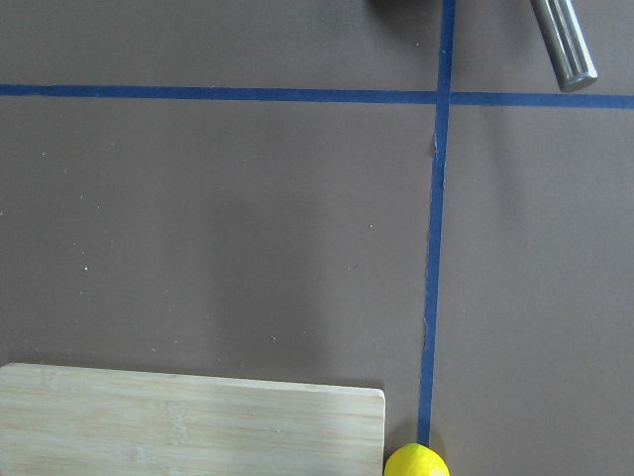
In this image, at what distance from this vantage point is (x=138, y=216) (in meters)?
0.39

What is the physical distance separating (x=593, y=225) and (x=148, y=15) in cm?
40.3

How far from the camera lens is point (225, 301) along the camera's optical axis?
39.0cm

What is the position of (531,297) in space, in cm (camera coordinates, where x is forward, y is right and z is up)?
(36.7, 17.1, -4.8)

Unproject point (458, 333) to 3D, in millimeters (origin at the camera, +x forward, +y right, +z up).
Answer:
(373, 114, -79)

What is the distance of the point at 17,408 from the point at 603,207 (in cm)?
51.5

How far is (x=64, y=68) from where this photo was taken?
39.4 centimetres

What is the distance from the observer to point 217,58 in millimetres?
382

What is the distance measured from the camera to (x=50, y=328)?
0.41m

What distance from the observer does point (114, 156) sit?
1.291 ft

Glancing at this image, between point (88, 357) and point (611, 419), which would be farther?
point (88, 357)

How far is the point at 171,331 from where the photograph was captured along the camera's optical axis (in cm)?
39.5

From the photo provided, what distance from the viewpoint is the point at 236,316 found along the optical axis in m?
0.39

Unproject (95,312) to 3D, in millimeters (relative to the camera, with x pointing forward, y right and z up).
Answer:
(401, -195, -67)

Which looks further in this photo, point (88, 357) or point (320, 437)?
point (88, 357)

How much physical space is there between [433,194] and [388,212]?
3.8 centimetres

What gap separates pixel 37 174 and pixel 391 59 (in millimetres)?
320

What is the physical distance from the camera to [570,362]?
36.6 cm

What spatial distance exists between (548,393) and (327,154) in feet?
0.86

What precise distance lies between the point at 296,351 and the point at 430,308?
0.12 m
